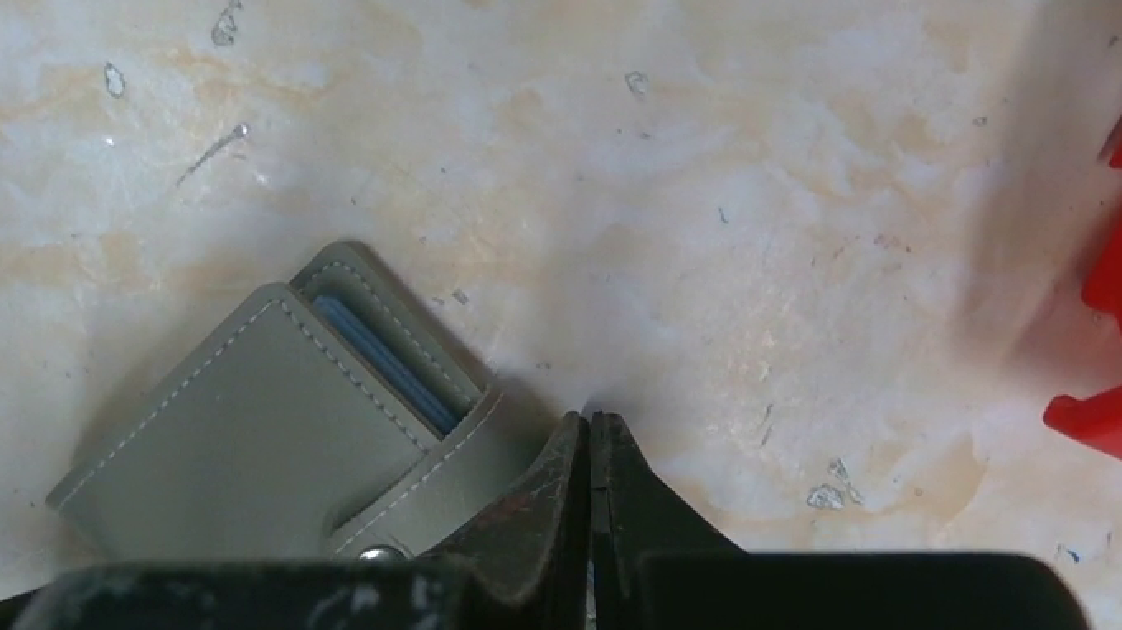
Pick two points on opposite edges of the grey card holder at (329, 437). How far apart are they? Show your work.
Actual size: about 5.0 cm
Edge pixels: (196, 350), (376, 545)
Size in pixels = sqrt((376 - 196)^2 + (545 - 350)^2) = 265 px
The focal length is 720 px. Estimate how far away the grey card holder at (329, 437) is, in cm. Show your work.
Depth = focal length * actual size / size in pixels = 720 * 5.0 / 265 = 13.6 cm
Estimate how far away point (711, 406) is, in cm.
15.2
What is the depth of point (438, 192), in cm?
14.2
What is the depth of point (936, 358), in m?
0.150
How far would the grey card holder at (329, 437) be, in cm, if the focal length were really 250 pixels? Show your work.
Depth = focal length * actual size / size in pixels = 250 * 5.0 / 265 = 4.7 cm
